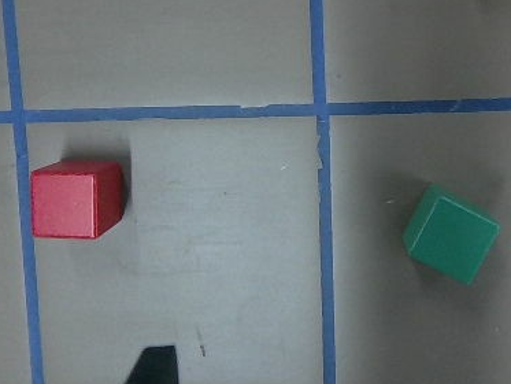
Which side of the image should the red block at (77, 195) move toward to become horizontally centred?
Right.
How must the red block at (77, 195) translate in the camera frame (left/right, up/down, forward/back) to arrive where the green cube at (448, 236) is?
0.265 metres to the right, 0.028 metres down, 0.007 metres back.
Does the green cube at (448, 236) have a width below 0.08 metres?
Yes.
